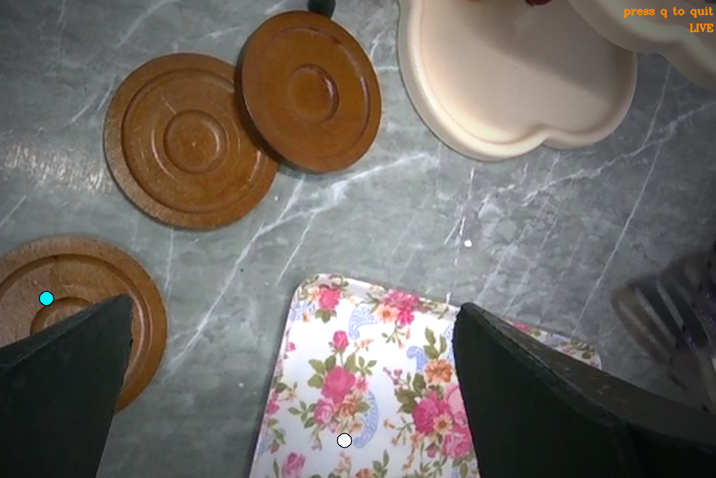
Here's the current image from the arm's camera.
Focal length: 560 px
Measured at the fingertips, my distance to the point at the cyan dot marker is 21.9 cm.
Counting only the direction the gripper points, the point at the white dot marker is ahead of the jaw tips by 6.1 cm.
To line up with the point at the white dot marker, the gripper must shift right.
